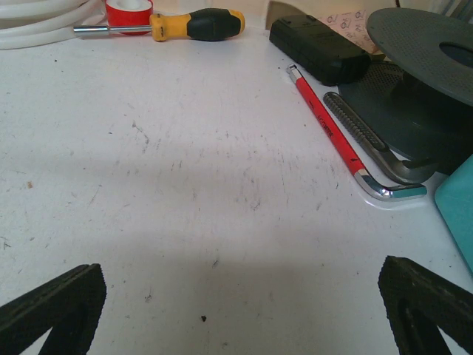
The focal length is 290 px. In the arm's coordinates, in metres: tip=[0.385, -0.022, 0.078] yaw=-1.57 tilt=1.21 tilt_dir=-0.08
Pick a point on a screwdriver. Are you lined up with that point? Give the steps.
Screwdriver: pixel (205, 24)
Going straight down, the gripper lands at: (211, 328)
Error right in the picture ≈ -0.030 m
Error up in the picture ≈ 0.298 m
Picture right, in the arm's axes = (cos(yaw), sin(yaw)) = (cos(-1.57), sin(-1.57)) = (0.001, -1.000)
Picture up, in the arm's axes = (-sin(yaw), cos(yaw)) = (1.000, 0.001)
Move = error right · picture right + error up · picture up = -0.030 · (0.001, -1.000) + 0.298 · (1.000, 0.001) = (0.298, 0.030) m
Target = tip + move = (0.385, -0.022) + (0.298, 0.030) = (0.683, 0.008) m
Distance to move = √(0.298² + 0.030²) = 0.300 m
Lined up (within 0.02 m)? 0.300 ≥ 0.02, so no
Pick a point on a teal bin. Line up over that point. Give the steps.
Teal bin: pixel (454, 195)
Going straight down, the gripper lands at: (211, 328)
Error right in the picture ≈ 0.172 m
Error up in the picture ≈ 0.092 m
Picture right, in the arm's axes = (cos(yaw), sin(yaw)) = (cos(-1.57), sin(-1.57)) = (0.001, -1.000)
Picture up, in the arm's axes = (-sin(yaw), cos(yaw)) = (1.000, 0.001)
Move = error right · picture right + error up · picture up = 0.172 · (0.001, -1.000) + 0.092 · (1.000, 0.001) = (0.092, -0.172) m
Target = tip + move = (0.385, -0.022) + (0.092, -0.172) = (0.477, -0.194) m
Distance to move = √(0.092² + (-0.172)²) = 0.195 m
Lined up to begin with (within 0.02 m)? 0.195 ≥ 0.02, so no
